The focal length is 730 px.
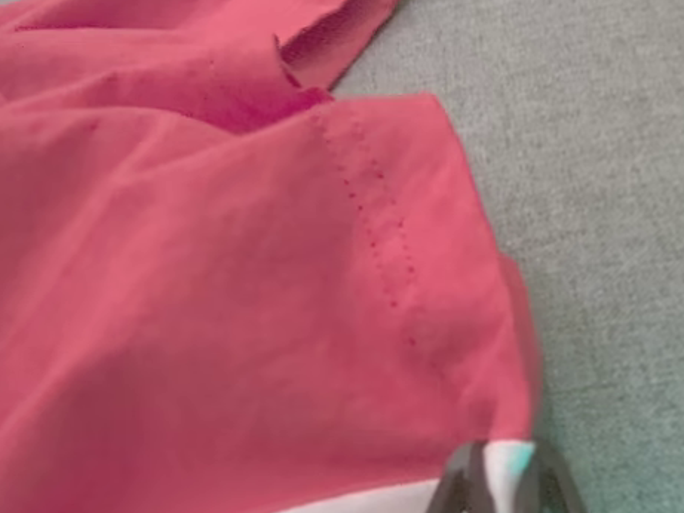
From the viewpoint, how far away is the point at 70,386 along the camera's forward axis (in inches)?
4.34

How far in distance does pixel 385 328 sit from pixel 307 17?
0.12 m

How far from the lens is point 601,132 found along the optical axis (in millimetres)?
147

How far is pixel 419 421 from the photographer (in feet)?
0.34

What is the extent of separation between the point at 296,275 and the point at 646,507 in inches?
2.35

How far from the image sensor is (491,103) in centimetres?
16.8

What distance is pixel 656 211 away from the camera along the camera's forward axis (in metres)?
0.13

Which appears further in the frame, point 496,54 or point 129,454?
point 496,54

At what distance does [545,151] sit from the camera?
5.86 inches

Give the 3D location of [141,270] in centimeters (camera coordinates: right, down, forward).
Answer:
(-2.8, 0.3, 11.3)

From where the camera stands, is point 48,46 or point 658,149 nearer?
point 658,149

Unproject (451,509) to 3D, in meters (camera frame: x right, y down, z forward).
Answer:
(0.012, 0.029, 0.082)

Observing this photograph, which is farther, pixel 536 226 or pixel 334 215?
pixel 536 226

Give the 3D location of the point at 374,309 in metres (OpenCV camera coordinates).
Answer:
(0.005, 0.007, 0.107)

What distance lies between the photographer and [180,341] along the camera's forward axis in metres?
0.11

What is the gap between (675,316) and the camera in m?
0.11

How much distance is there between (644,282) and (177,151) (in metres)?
0.08

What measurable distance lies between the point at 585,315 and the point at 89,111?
0.299 feet

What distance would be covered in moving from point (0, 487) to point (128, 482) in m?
0.02

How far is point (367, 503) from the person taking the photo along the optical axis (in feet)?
0.32

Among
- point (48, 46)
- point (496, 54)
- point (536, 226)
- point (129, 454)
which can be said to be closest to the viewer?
point (129, 454)

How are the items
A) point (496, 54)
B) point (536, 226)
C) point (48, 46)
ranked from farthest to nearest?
point (48, 46) → point (496, 54) → point (536, 226)

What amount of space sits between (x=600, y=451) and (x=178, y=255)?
67 millimetres
